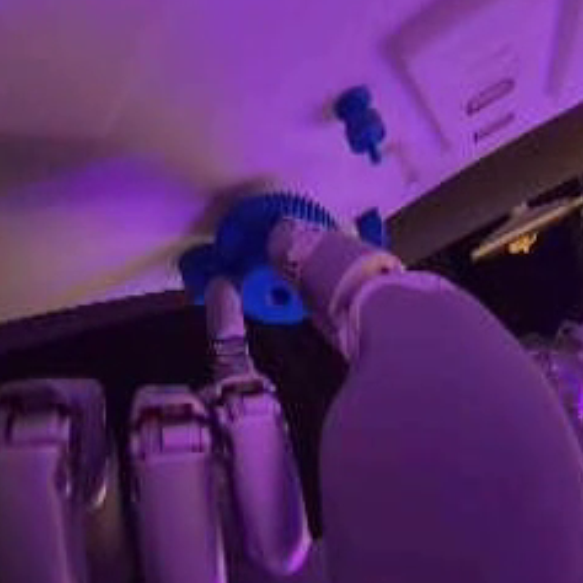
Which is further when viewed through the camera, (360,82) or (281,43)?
(360,82)

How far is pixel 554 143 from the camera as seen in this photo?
23.9 cm

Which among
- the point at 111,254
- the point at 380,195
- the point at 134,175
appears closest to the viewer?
the point at 134,175

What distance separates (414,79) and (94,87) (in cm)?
9.6

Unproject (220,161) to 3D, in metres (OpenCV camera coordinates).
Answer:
(-0.026, -0.038, 0.117)

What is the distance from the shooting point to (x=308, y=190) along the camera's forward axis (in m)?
0.168

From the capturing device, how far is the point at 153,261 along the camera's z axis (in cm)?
15.9

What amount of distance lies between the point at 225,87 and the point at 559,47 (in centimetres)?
13.8

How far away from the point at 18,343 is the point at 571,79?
0.340 metres

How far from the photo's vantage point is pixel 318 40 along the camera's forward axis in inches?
3.29

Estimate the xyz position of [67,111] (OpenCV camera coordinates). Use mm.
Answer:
(-53, -36, 66)

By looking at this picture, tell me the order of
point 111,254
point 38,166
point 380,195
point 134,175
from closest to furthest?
point 38,166
point 134,175
point 111,254
point 380,195

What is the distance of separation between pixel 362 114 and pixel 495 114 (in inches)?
3.44

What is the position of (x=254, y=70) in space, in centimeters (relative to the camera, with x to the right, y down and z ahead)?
(-1.0, -4.9, 8.5)

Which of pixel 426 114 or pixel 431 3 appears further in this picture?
pixel 426 114

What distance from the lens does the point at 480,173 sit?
254 mm

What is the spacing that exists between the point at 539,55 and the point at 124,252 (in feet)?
0.626

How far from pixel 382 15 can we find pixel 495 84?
0.231ft

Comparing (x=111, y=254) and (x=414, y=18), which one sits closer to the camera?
(x=414, y=18)

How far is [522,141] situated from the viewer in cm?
21.0

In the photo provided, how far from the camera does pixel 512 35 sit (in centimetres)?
8.9

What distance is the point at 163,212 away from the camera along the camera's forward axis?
128 millimetres

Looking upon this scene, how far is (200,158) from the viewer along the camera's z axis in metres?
0.110
